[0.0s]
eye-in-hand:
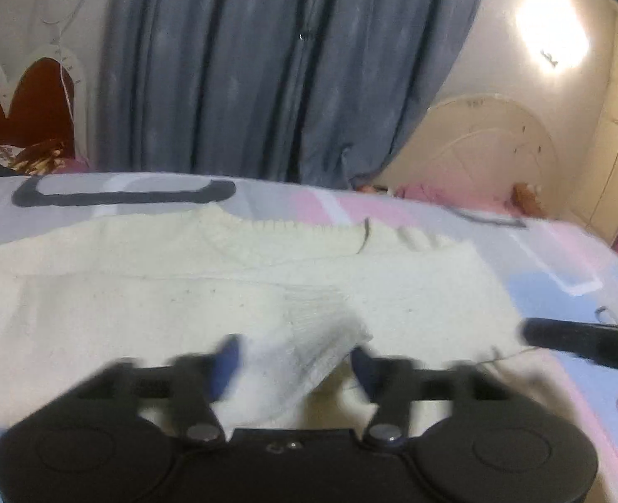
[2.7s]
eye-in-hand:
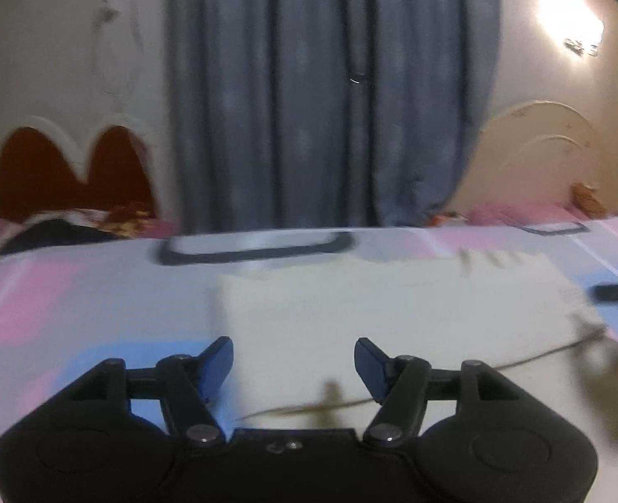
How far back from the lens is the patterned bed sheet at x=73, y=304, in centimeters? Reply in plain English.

Estimated at 24 cm.

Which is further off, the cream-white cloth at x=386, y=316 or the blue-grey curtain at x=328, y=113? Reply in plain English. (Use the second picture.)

My answer is the blue-grey curtain.

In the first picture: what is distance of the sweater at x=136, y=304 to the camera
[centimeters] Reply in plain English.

16 cm or so.

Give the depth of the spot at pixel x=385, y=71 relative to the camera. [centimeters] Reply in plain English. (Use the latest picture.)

About 104 cm from the camera.

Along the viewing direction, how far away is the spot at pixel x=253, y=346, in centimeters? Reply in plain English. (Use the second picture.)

Somewhere near 22 cm.

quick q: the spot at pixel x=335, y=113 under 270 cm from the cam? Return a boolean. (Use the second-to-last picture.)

True

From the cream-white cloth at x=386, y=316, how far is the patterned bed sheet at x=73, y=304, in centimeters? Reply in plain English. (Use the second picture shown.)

Around 29 cm.

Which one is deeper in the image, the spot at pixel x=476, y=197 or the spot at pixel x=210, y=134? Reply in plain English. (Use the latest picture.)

The spot at pixel x=476, y=197 sits farther back.

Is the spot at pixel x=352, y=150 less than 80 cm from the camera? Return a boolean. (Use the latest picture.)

False

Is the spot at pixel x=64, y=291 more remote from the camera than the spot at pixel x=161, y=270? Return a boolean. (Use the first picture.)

False

